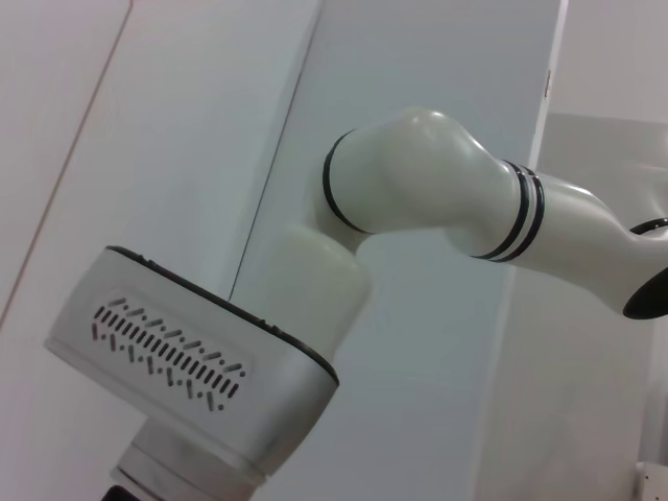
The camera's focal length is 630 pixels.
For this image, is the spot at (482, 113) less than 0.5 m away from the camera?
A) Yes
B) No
B
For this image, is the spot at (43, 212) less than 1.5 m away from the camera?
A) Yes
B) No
A
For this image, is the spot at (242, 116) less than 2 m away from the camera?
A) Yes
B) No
A
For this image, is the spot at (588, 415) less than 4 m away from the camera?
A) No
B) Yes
B
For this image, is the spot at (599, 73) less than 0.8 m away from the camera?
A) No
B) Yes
A
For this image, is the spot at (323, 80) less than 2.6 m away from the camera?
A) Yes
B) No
A
